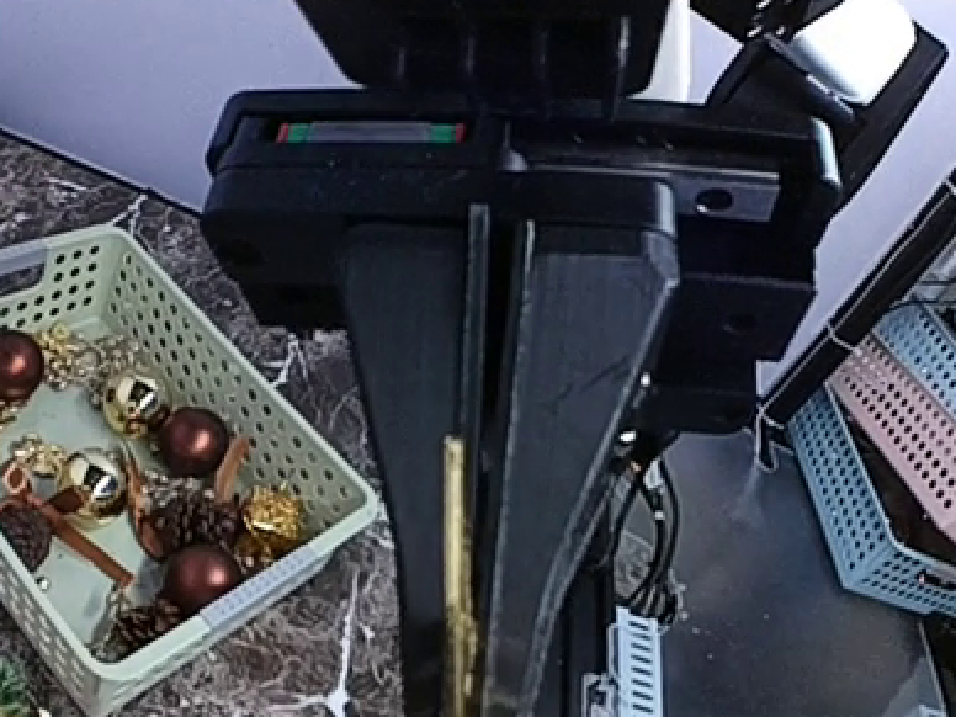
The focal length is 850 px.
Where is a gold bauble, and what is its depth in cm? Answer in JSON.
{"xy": [136, 405], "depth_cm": 52.6}
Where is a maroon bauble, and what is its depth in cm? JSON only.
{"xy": [11, 363], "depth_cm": 49.2}
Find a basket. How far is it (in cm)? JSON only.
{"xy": [92, 282], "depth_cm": 57.7}
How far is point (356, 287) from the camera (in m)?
0.118
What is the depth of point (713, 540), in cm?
76.0
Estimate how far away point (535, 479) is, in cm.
11.2
